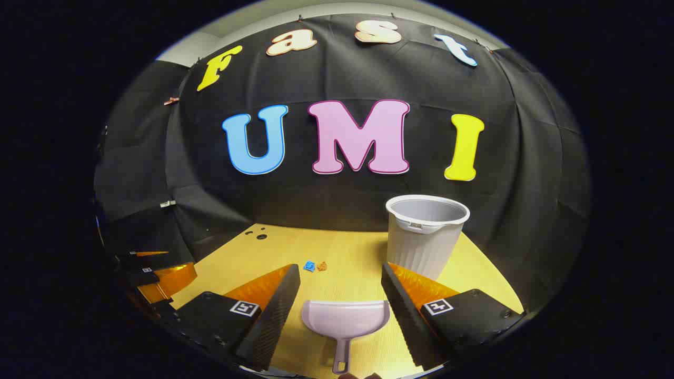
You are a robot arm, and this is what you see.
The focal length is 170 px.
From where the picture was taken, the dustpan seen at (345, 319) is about 283 millimeters away.
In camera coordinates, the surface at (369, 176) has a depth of 630 millimeters.
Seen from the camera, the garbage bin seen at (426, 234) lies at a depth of 309 millimeters.
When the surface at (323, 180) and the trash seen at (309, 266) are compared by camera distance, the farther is the surface at (323, 180).
